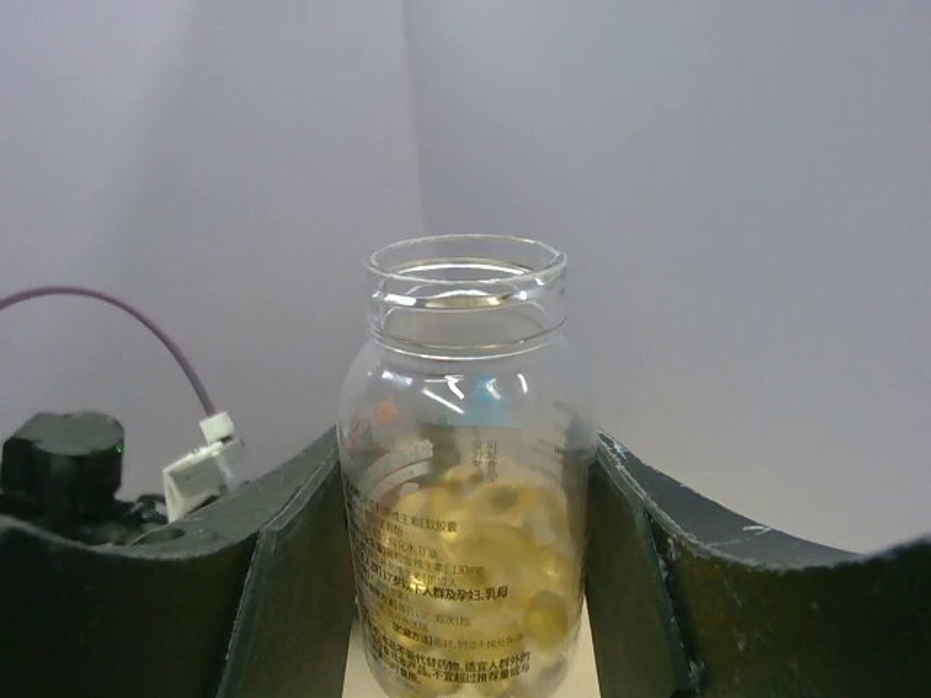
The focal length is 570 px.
**Question:** Give the straight-line distance between the pills located at column 488, row 589 and the tool tip. (Unit: cm) Answer in JSON.
**Answer:** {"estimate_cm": 5.3}

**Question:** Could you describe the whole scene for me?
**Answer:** A clear bottle holding yellow softgel capsules is gripped between two dark jaws, with Chinese text printed on its side. To the left there is a dark rounded part and a white connector with a thin purple cable. The background is a plain, pale greyish-lavender surface.

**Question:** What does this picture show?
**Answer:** It shows a gripper's dark jaws holding an open, transparent bottle partly filled with yellow softgels.

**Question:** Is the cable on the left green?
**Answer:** No, it's purple.

